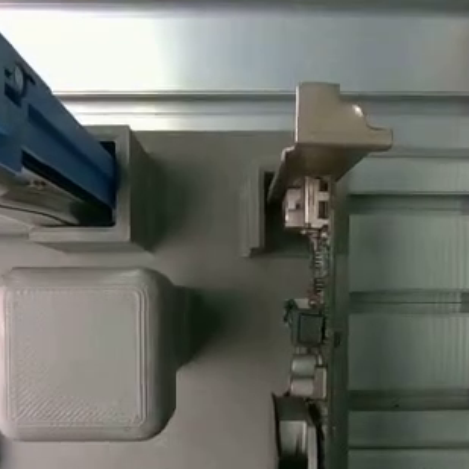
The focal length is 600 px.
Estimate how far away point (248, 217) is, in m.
0.21
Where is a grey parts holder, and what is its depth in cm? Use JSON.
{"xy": [88, 340], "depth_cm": 9.6}
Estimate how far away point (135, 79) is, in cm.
23.9
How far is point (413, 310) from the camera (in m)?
0.24
